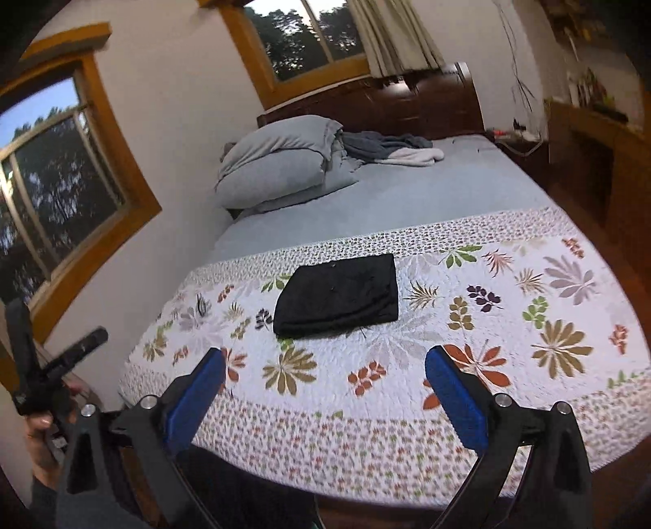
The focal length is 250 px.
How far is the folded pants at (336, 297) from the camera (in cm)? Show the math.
Real span ≈ 32.4 cm
Edge pixels: (275, 305), (398, 289)
Span in the image = √((398 - 275)² + (305 - 289)²) = 124 px
Distance from the camera = focal length · real span / span in the image = 250 · 32.4 / 124 = 65.3 cm
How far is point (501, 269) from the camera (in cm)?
51.5
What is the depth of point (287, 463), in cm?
37.3
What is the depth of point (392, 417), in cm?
38.0
